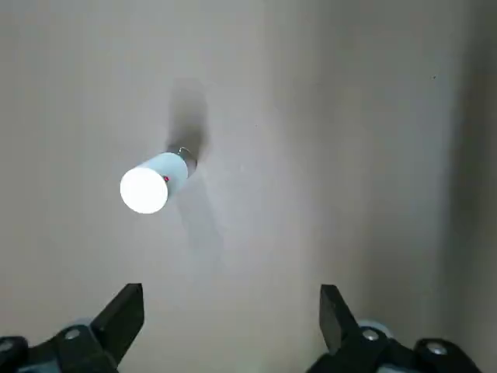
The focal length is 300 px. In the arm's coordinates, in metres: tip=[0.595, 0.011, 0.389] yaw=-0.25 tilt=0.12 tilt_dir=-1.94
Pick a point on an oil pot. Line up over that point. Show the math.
Oil pot: pixel (154, 183)
Spot straight below the gripper: (251, 165)
Gap right in the image ~ -0.113 m
Gap up in the image ~ 0.009 m (measured parallel to the ground, though from here the point appears below the landing spot)
Image right, in the arm's axes = (cos(yaw), sin(yaw)) = (cos(-0.25), sin(-0.25)) = (0.969, -0.247)
Image up, in the arm's axes = (-sin(yaw), cos(yaw)) = (0.247, 0.969)
Move = gap right * image right + gap up * image up = -0.113 * (0.969, -0.247) + 0.009 * (0.247, 0.969) = (-0.107, 0.037) m
Goal = tip + move = (0.595, 0.011) + (-0.107, 0.037) = (0.488, 0.048) m
Distance to move = sqrt((-0.107)**2 + 0.037**2) = 0.113 m
Lined up to begin with (within 0.02 m)? 0.113 >= 0.02, so no
